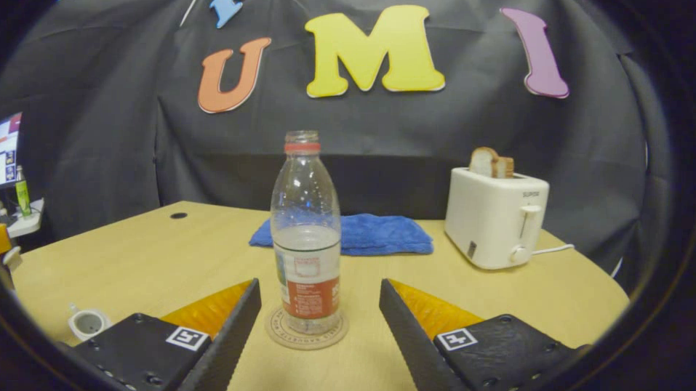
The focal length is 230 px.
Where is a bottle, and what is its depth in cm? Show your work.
Pixel: (306, 208)
Edge pixels: (271, 232), (340, 232)
Size in pixels = 340 − 271 = 69 px
Actual size ≈ 5.1 cm
Depth = focal length × actual size ÷ size in pixels = 230 × 5.1 ÷ 69 = 17.0 cm
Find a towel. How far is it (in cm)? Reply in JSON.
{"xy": [374, 235], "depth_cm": 41.6}
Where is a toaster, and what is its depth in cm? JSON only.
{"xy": [497, 206], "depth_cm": 25.4}
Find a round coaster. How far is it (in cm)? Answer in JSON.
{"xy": [293, 339], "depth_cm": 18.1}
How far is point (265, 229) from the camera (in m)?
0.454
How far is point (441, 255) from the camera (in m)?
0.347
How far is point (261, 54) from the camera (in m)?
0.565
